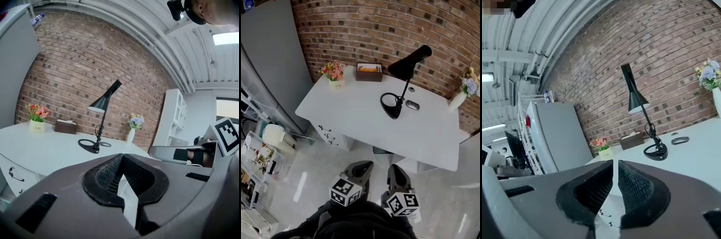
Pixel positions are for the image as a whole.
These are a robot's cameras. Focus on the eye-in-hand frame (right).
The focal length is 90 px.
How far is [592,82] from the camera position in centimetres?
103.1

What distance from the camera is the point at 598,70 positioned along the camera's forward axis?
3.104 feet

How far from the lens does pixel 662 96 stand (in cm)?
61.0

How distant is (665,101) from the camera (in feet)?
1.98

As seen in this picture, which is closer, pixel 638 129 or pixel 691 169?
pixel 691 169

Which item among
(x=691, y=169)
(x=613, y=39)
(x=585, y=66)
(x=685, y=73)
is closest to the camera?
(x=691, y=169)

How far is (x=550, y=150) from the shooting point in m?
0.83

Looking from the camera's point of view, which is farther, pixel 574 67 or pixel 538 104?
pixel 574 67

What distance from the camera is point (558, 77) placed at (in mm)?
1484

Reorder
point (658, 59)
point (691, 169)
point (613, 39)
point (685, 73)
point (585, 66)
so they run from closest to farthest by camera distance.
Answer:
point (691, 169) → point (685, 73) → point (658, 59) → point (613, 39) → point (585, 66)

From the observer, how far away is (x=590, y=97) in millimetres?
1088

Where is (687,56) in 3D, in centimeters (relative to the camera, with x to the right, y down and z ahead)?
(64.4, -50.1, 41.2)

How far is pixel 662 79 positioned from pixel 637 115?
1.252 ft

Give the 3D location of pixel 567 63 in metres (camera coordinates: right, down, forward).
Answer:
(-0.555, -0.870, 1.279)

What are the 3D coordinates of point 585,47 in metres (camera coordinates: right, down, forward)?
(-0.249, -0.957, 1.015)

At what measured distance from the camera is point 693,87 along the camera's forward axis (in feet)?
1.44

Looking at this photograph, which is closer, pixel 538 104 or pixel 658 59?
pixel 658 59

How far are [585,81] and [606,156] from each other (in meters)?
0.90

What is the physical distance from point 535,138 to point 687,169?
126.7cm

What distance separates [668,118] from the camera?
605 millimetres

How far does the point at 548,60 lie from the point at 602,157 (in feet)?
5.85

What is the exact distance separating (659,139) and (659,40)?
2.699 feet
